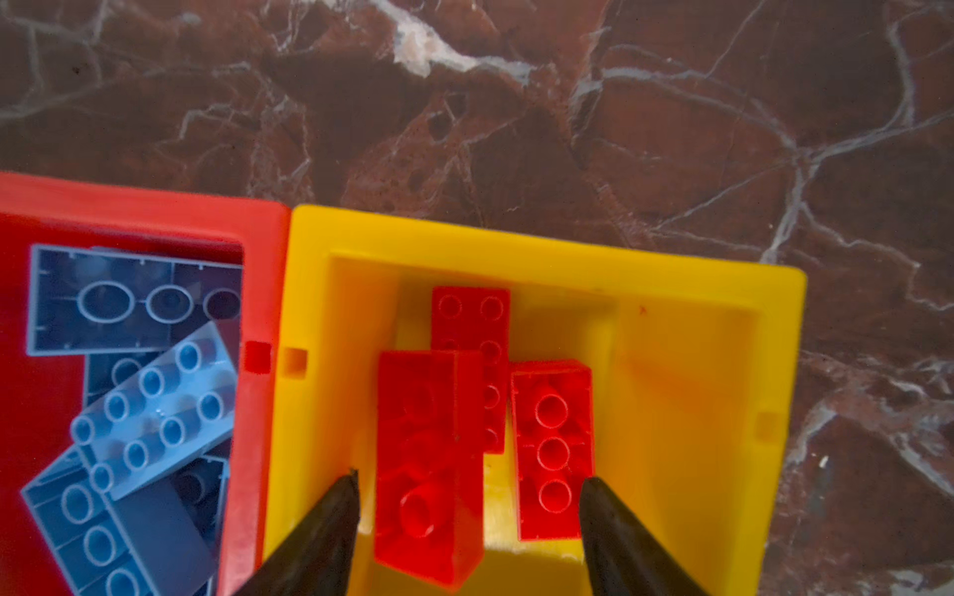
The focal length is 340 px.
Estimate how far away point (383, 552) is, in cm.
10.7
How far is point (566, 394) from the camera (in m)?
0.13
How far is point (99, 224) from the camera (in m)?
0.08
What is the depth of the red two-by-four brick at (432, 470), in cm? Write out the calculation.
True span ≈ 3.5 cm
Endpoints: (376, 470), (482, 470)
Span in pixels = 482 - 376 = 106 px
Distance = focal length · true span / span in pixels = 340 · 3.5 / 106 = 11.2 cm
